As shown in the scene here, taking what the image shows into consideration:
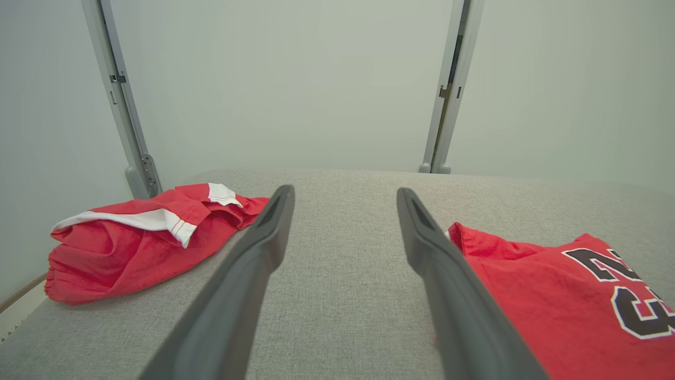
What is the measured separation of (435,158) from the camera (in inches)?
35.73

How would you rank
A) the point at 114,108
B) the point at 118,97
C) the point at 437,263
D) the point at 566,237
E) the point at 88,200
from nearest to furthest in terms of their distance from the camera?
the point at 437,263 → the point at 566,237 → the point at 88,200 → the point at 114,108 → the point at 118,97

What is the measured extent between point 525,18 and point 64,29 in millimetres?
1161

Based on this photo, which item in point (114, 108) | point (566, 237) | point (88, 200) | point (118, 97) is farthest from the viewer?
point (118, 97)

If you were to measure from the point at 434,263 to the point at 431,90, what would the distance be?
2.731 ft

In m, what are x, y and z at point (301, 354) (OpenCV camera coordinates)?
(-0.030, 0.143, 0.210)

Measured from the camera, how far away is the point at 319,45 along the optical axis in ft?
2.44

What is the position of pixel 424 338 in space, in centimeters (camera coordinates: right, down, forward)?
(7.6, 13.7, 22.3)

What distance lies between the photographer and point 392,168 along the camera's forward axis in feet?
3.00

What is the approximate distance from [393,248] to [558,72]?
86.2 cm

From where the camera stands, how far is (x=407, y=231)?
9.0 cm

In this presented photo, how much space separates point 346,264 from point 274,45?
69.7 cm

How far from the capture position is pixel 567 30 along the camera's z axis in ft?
2.32

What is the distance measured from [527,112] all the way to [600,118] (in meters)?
0.26

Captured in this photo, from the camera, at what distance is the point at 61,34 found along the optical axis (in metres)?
0.53

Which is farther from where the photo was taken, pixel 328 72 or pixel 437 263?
pixel 328 72

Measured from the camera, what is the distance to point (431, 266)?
2.94 inches

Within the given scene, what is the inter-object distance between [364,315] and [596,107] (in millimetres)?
1060

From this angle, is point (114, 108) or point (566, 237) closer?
point (566, 237)

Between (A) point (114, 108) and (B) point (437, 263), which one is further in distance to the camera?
(A) point (114, 108)

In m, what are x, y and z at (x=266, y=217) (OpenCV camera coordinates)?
(-0.024, 0.012, 0.088)

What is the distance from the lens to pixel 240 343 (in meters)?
0.06

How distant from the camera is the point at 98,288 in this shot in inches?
9.36
